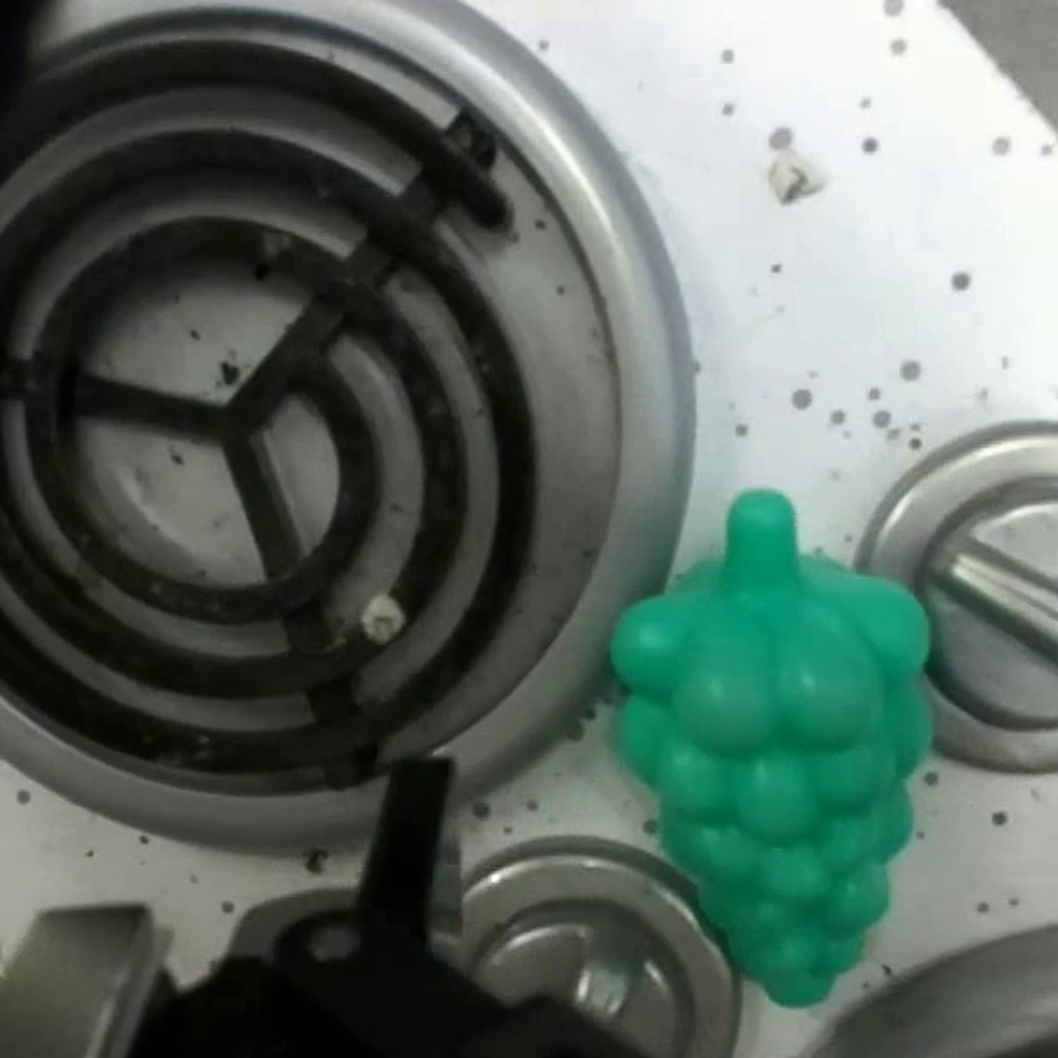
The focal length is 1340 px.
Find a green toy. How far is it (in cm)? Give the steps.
Pixel: (778, 749)
Endpoints: (637, 604), (898, 853)
Size in the image = √((898 − 637)² + (853 − 604)²) = 361 px
True size ≈ 5.2 cm
Depth = focal length × true size ÷ size in the image = 1340 × 5.2 ÷ 361 = 19.3 cm
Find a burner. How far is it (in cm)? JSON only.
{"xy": [228, 417], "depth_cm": 20.3}
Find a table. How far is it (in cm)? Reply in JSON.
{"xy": [978, 335], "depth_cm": 19.7}
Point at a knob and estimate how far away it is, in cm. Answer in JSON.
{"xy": [1046, 598], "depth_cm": 19.6}
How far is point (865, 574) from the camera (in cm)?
19.9
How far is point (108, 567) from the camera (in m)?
0.207
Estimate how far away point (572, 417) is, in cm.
19.9
